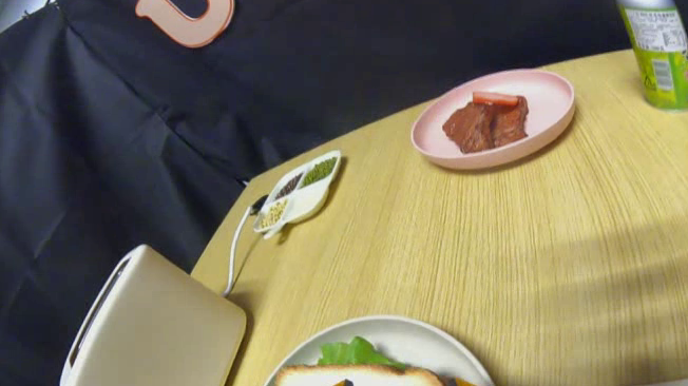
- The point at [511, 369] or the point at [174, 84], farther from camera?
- the point at [174, 84]
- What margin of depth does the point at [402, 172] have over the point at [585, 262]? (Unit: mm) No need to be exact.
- 243mm
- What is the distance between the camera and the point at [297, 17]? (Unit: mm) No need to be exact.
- 615mm
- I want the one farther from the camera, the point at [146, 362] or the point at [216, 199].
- the point at [216, 199]
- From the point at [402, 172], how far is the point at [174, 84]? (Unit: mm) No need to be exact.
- 830mm
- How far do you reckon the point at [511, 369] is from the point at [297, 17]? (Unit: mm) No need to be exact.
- 726mm
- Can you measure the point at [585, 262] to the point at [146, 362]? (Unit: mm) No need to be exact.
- 383mm
